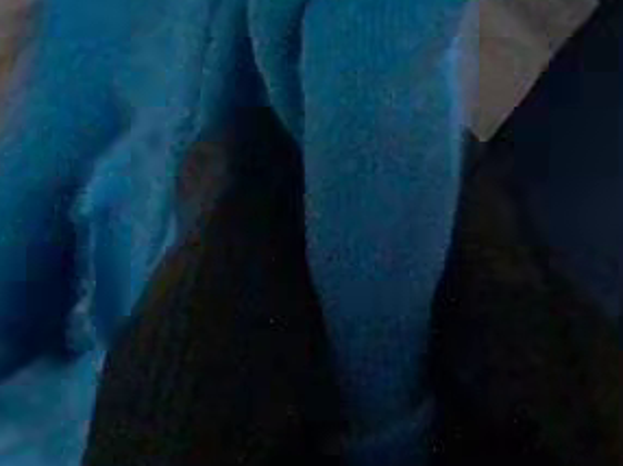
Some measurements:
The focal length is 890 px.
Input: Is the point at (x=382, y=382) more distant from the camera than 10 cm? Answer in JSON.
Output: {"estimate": false}
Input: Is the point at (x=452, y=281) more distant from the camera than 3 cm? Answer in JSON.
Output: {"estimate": true}
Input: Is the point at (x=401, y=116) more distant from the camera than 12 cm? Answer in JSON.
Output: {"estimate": false}
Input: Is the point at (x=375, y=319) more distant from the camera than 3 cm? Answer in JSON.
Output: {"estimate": true}
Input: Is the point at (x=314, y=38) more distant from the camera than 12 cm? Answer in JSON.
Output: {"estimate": false}
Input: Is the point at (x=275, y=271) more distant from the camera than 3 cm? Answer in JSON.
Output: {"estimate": true}
